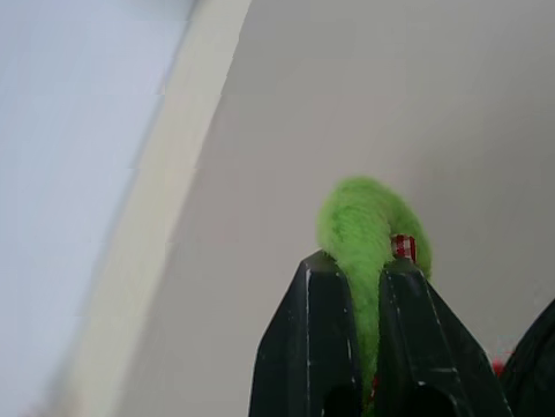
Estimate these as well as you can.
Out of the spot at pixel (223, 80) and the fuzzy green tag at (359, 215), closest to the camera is the fuzzy green tag at (359, 215).
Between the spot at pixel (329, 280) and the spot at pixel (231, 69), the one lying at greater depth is the spot at pixel (231, 69).
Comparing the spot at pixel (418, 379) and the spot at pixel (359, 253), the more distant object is the spot at pixel (359, 253).
